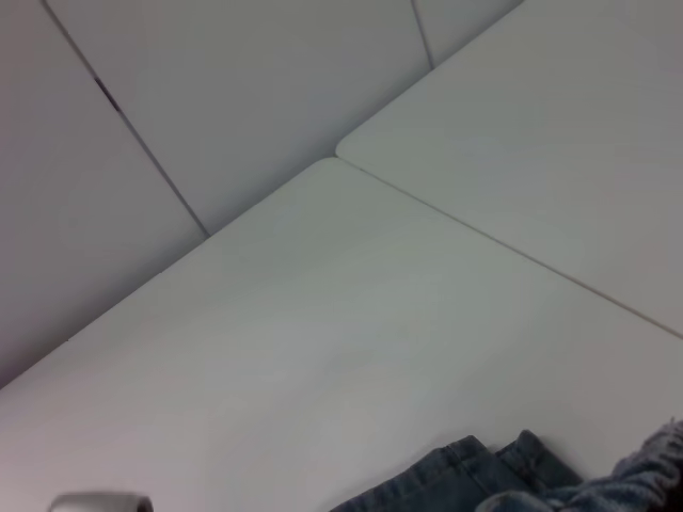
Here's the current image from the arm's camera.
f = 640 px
closest between pixel (x=342, y=61) and the shorts at (x=480, y=485) - the shorts at (x=480, y=485)
sensor-to-pixel (x=433, y=361) distance - 551 mm
pixel (x=333, y=377) depth value - 579 mm
dist pixel (x=54, y=436) to the shorts at (x=480, y=485) - 441 mm
